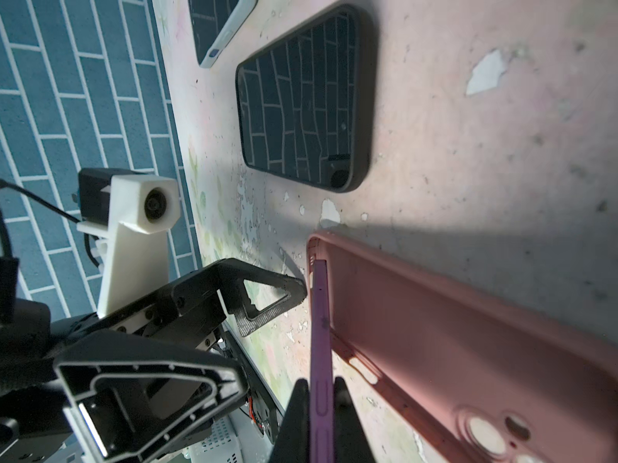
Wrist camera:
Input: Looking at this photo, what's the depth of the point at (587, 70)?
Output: roughly 64 mm
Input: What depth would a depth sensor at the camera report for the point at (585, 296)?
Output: roughly 71 mm
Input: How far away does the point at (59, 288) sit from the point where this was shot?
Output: roughly 515 mm
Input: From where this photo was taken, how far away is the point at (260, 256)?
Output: roughly 278 mm
